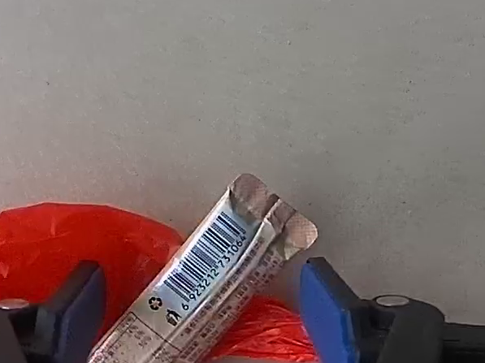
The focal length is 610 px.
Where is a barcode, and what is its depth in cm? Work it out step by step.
Location: (224, 235)
Opposite edges: (177, 292), (239, 220)
Apparent size = sqrt((239 - 177)^2 + (292 - 220)^2) = 95 px
Real size ≈ 2.3 cm
Distance = focal length * real size / apparent size = 610 * 2.3 / 95 = 14.8 cm
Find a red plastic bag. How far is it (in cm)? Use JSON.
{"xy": [16, 253], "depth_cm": 15.2}
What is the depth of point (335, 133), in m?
0.195
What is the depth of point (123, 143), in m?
0.196
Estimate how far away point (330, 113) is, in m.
0.195
